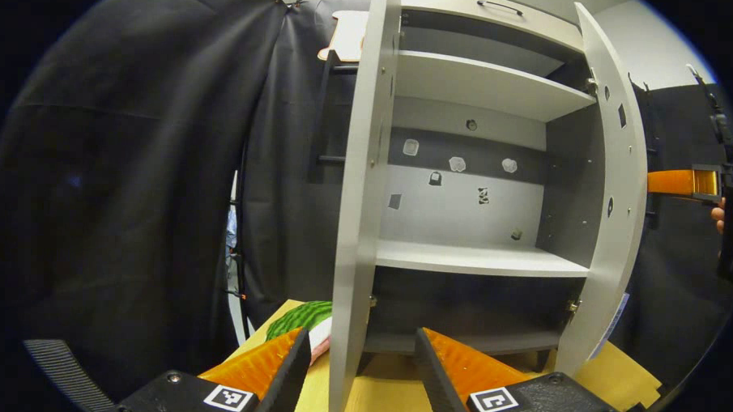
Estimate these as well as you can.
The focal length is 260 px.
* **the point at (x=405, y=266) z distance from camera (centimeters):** 39.7
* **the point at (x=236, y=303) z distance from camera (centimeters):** 72.7
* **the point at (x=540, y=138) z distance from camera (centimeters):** 63.4
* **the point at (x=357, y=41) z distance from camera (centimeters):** 71.5
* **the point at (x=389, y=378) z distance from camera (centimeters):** 44.0
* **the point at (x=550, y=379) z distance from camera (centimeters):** 5.7
